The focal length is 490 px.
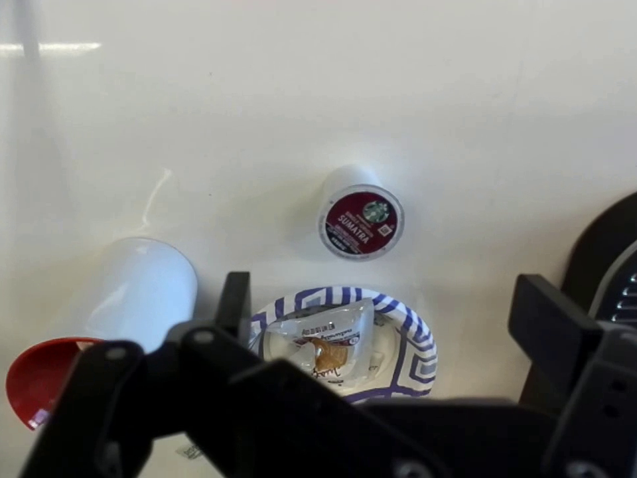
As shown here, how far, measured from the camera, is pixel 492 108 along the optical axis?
0.962ft

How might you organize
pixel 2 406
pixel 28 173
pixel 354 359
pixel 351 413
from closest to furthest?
1. pixel 351 413
2. pixel 28 173
3. pixel 354 359
4. pixel 2 406

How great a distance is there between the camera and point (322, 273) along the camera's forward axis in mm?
344

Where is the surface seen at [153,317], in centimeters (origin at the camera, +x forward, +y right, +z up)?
(25.6, -8.9, -4.2)

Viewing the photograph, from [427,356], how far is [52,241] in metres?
0.268

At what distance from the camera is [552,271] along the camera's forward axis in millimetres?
355

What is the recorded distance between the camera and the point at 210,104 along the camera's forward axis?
0.281 meters

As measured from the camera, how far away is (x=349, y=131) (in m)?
0.294

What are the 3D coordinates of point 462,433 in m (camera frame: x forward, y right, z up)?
(0.089, 0.026, -0.035)

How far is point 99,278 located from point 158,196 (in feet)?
0.209

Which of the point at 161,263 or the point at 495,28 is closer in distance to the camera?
the point at 495,28

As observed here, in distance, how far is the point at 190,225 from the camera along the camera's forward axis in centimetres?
31.8

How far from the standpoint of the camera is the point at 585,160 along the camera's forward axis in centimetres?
31.4

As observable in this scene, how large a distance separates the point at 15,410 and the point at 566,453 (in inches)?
10.54

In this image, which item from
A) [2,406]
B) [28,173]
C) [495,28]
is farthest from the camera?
[2,406]

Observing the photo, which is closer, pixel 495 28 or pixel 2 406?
pixel 495 28

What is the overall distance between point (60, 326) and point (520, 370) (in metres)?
0.343

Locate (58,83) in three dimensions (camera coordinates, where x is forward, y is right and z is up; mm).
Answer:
(270, -149, 89)

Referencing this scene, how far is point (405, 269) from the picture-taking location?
1.137 ft

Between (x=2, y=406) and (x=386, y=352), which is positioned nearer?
(x=386, y=352)

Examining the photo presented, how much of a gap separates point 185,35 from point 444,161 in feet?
0.555

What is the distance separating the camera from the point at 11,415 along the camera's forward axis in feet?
1.317

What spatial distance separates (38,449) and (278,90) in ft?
0.772
